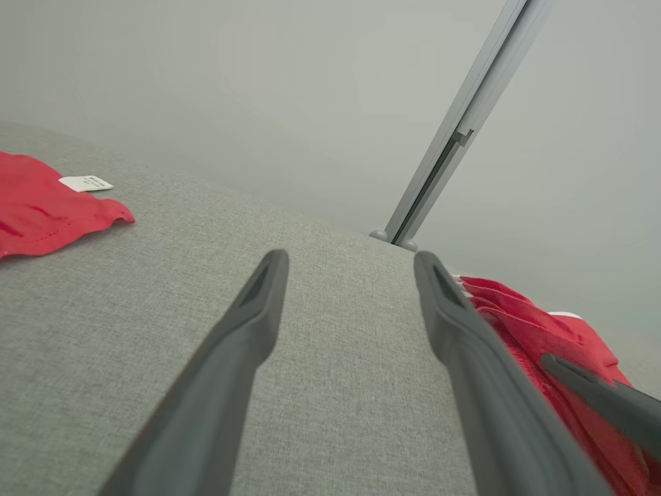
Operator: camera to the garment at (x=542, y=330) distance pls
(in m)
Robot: About 0.217 m
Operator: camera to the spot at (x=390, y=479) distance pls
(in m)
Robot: About 0.177 m
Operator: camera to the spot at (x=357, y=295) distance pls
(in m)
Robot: About 0.293 m
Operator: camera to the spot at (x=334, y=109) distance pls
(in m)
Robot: About 0.594 m
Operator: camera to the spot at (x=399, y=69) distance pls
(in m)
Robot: About 0.554 m
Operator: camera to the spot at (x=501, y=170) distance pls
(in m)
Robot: About 0.641 m
